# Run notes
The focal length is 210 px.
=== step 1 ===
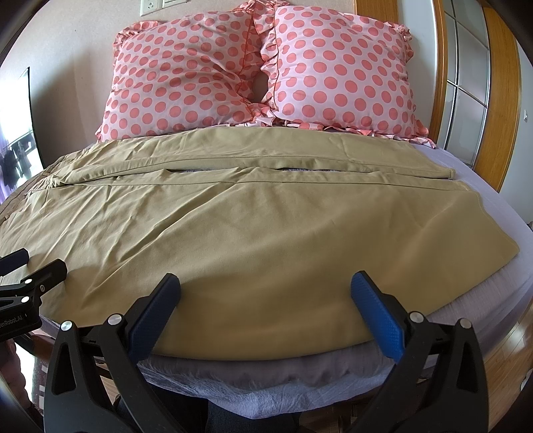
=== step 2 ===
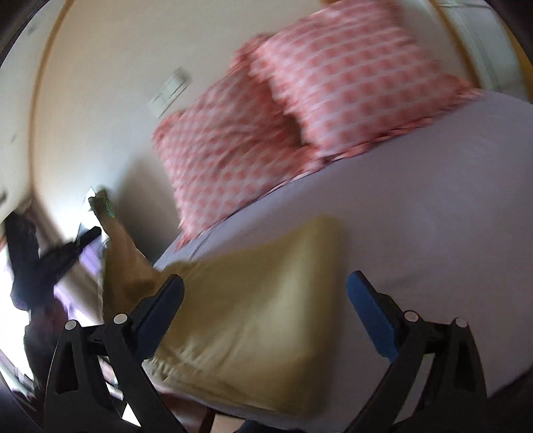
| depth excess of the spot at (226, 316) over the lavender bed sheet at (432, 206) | 2.3 inches |
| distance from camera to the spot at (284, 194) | 17.1 inches |
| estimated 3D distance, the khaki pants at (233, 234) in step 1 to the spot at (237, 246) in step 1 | 0.6 inches |
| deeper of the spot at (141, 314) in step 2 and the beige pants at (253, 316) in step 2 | the beige pants at (253, 316) in step 2 |
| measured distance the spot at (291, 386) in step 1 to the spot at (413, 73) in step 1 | 33.0 inches |
